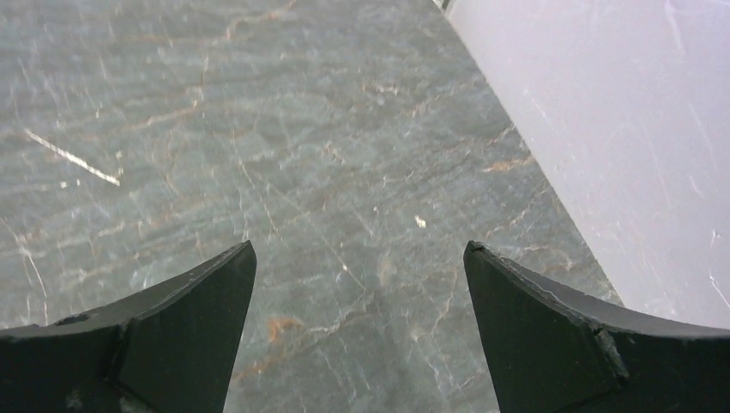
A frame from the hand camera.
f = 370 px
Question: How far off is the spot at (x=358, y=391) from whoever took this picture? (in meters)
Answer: 0.197

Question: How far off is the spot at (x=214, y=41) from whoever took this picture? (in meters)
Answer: 0.327

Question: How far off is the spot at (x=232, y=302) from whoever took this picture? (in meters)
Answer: 0.124

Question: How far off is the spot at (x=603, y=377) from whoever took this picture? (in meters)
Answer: 0.065

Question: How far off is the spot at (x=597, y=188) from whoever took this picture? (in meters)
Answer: 0.337

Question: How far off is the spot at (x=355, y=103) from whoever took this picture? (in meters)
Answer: 0.331

